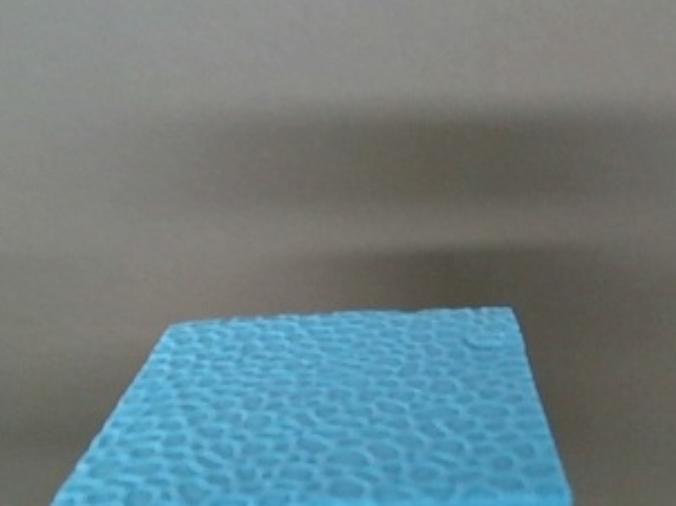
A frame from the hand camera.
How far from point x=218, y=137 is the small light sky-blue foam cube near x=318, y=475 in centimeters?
approximately 18.4 cm

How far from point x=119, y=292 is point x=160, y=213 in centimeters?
approximately 3.1 cm

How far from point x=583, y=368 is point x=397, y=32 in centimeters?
approximately 13.0 cm

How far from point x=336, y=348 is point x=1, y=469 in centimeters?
approximately 21.4 cm

